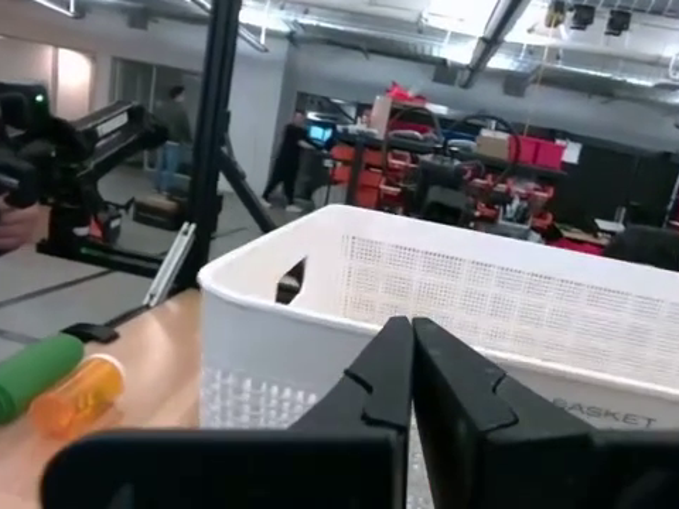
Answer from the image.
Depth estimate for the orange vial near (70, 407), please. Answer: approx. 36.6 cm
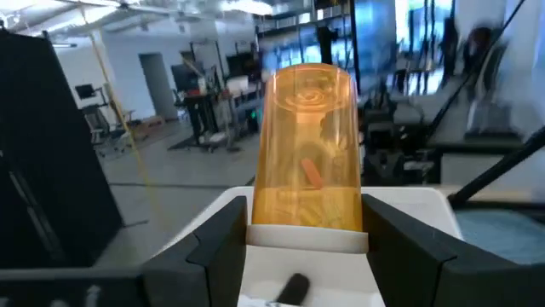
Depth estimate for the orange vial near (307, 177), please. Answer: approx. 9.9 cm
